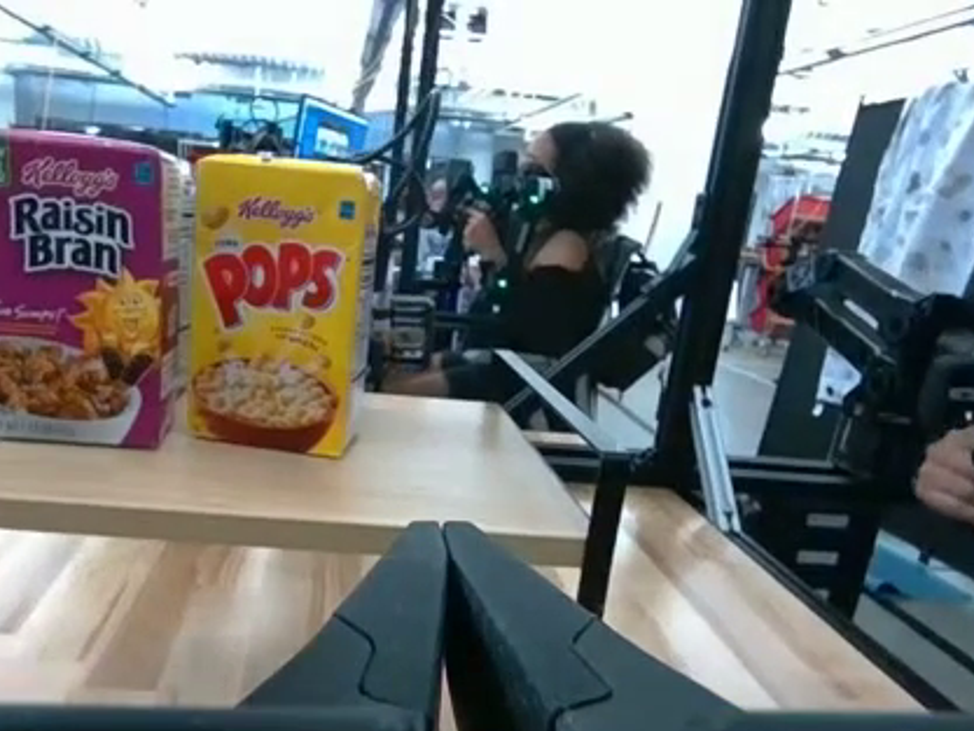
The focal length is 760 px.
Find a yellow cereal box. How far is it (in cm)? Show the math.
Position in the image: (288, 211)
Edges: (266, 446), (290, 160)
Apparent size = sqrt((290 - 266)**2 + (446 - 160)**2) = 287 px
Physical size ~ 12.2 cm
Distance = focal length * physical size / apparent size = 760 * 12.2 / 287 = 32.3 cm
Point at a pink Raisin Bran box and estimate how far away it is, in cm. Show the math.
Position in the image: (80, 195)
Edges: (79, 136), (79, 442)
Apparent size = 442 - 136 = 306 px
Physical size ~ 12.2 cm
Distance = focal length * physical size / apparent size = 760 * 12.2 / 306 = 30.3 cm
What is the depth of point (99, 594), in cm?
48.8
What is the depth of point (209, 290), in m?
0.327
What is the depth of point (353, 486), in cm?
30.4
